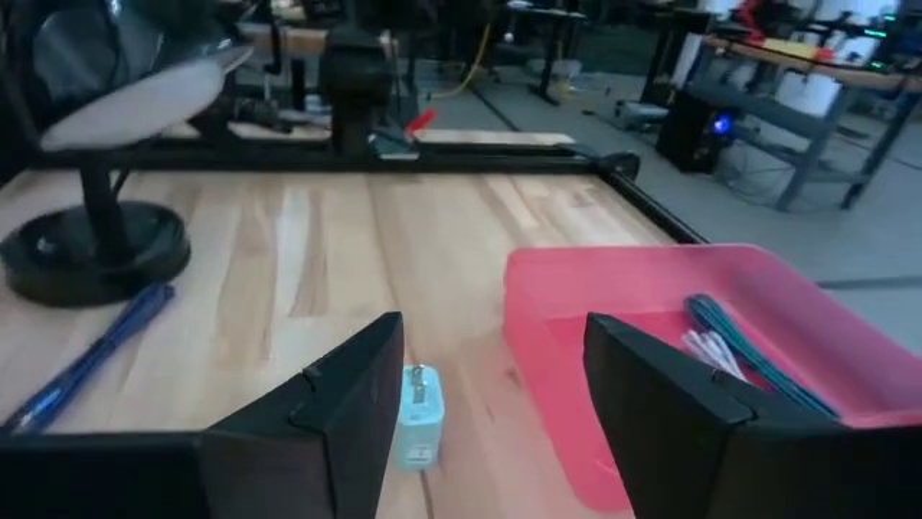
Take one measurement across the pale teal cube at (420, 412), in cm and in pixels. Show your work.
Physical size ≈ 6.2 cm
Edges: (412, 471), (427, 365)
Size in the image = sqrt((427 - 412)^2 + (471 - 365)^2) = 107 px
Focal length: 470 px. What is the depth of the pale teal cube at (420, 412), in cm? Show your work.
Distance from the camera = focal length * physical size / size in the image = 470 * 6.2 / 107 = 27.2 cm
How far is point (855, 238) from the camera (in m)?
2.648
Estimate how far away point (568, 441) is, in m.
0.276
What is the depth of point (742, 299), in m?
0.436
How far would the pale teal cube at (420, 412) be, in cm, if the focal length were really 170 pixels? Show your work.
Distance from the camera = focal length * physical size / size in the image = 170 * 6.2 / 107 = 9.9 cm
